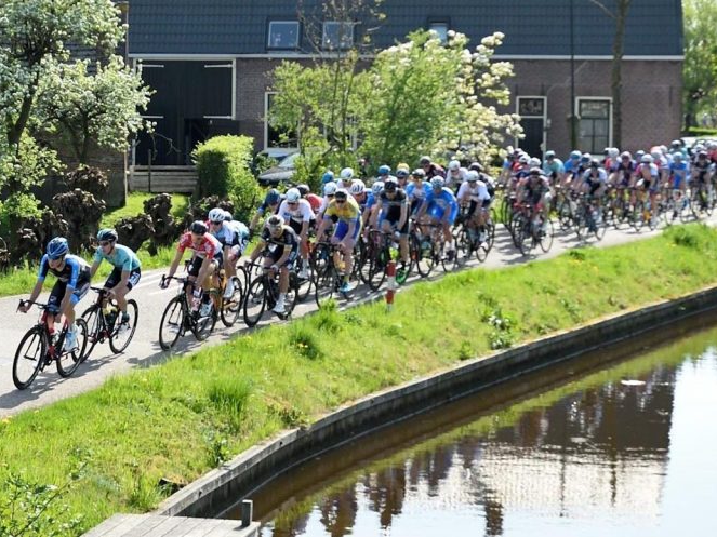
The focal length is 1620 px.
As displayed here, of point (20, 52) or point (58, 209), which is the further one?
point (20, 52)

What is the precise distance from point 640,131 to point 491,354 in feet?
118

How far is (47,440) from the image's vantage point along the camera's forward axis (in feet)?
45.1

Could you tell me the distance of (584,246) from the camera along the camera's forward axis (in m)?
31.5

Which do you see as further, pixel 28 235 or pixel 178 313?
pixel 28 235

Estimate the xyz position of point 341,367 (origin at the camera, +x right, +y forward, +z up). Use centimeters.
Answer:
(-20, 1913, -117)

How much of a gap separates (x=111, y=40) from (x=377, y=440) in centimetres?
2276

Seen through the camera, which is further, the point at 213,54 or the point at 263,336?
the point at 213,54

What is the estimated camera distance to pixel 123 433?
572 inches

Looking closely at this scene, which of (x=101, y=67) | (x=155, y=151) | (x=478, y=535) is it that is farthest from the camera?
(x=155, y=151)

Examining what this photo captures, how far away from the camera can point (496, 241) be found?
32.2 m

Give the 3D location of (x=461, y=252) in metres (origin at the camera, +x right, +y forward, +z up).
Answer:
(1.84, 29.20, 0.29)

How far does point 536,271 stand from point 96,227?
25.8 feet

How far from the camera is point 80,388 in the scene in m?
16.6

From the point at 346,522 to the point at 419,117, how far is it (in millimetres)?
21358

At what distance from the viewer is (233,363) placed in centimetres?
1791

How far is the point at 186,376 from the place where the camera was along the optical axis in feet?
54.5

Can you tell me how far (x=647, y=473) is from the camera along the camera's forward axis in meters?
17.6

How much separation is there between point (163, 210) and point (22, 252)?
351cm

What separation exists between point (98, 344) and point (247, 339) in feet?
5.81

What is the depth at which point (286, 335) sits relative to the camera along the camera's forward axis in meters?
19.6

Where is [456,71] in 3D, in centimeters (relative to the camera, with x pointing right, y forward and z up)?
(231, 3823, 463)

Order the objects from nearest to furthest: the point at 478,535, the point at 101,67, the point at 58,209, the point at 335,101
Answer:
the point at 478,535 < the point at 58,209 < the point at 335,101 < the point at 101,67
